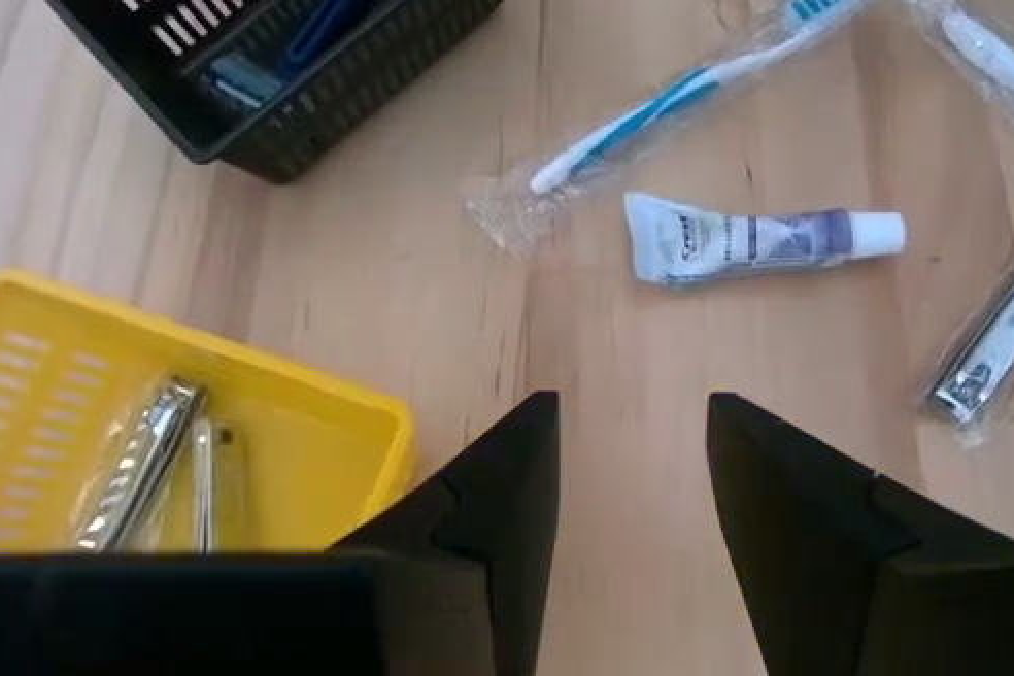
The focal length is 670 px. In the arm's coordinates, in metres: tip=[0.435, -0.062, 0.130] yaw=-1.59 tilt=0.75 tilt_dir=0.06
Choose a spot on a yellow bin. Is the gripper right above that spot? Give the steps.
Yellow bin: pixel (56, 355)
Spot straight below the gripper: (636, 512)
Gap right in the image: about -0.201 m
Gap up in the image: about 0.050 m
Image right, in the arm's axes = (cos(yaw), sin(yaw)) = (cos(-1.59), sin(-1.59)) = (-0.019, -1.000)
Image up, in the arm's axes = (-sin(yaw), cos(yaw)) = (1.000, -0.019)
Move = gap right * image right + gap up * image up = -0.201 * (-0.019, -1.000) + 0.050 * (1.000, -0.019) = (0.054, 0.200) m
Goal = tip + move = (0.435, -0.062) + (0.054, 0.200) = (0.489, 0.138) m
Length of the move = sqrt(0.054^2 + 0.200^2) = 0.207 m
Lined up (within 0.02 m)? 0.207 >= 0.02, so no
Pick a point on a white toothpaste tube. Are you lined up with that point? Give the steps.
White toothpaste tube: pixel (697, 246)
Spot straight below the gripper: (636, 512)
Gap right in the image: about 0.025 m
Gap up in the image: about 0.091 m
Image right, in the arm's axes = (cos(yaw), sin(yaw)) = (cos(-1.59), sin(-1.59)) = (-0.019, -1.000)
Image up, in the arm's axes = (-sin(yaw), cos(yaw)) = (1.000, -0.019)
Move = gap right * image right + gap up * image up = 0.025 * (-0.019, -1.000) + 0.091 * (1.000, -0.019) = (0.091, -0.027) m
Goal = tip + move = (0.435, -0.062) + (0.091, -0.027) = (0.526, -0.089) m
Length of the move = sqrt(0.091^2 + (-0.027)^2) = 0.095 m
Lined up (within 0.02 m)? 0.095 >= 0.02, so no
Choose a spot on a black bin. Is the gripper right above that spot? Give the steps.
Black bin: pixel (180, 3)
Spot straight below the gripper: (636, 512)
Gap right in the image: about -0.187 m
Gap up in the image: about 0.204 m
Image right, in the arm's axes = (cos(yaw), sin(yaw)) = (cos(-1.59), sin(-1.59)) = (-0.019, -1.000)
Image up, in the arm's axes = (-sin(yaw), cos(yaw)) = (1.000, -0.019)
Move = gap right * image right + gap up * image up = -0.187 * (-0.019, -1.000) + 0.204 * (1.000, -0.019) = (0.208, 0.183) m
Goal = tip + move = (0.435, -0.062) + (0.208, 0.183) = (0.643, 0.121) m
Length of the move = sqrt(0.208^2 + 0.183^2) = 0.277 m
Lined up (within 0.02 m)? 0.277 >= 0.02, so no
